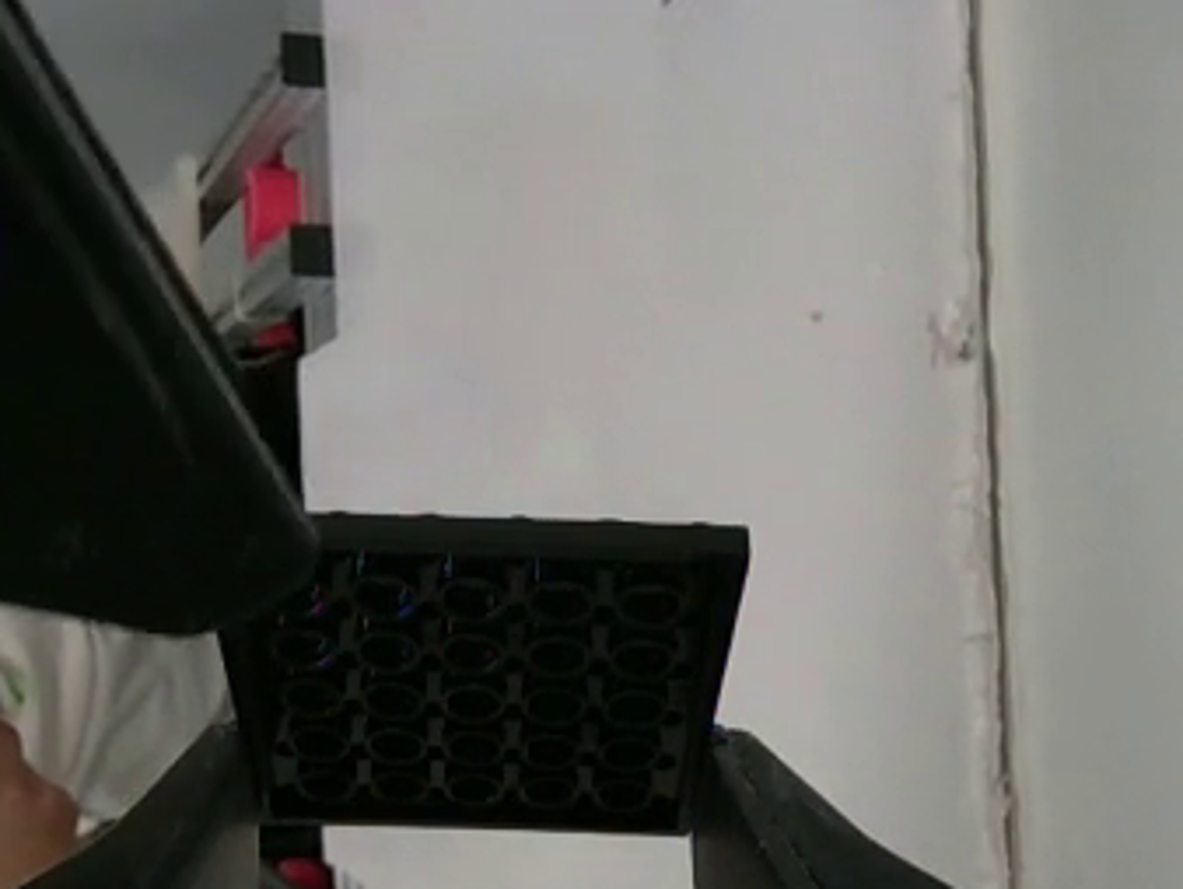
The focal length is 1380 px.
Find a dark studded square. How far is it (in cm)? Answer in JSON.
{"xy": [484, 673], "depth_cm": 13.2}
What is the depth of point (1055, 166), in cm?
28.9
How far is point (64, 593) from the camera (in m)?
0.094
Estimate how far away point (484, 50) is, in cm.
56.3
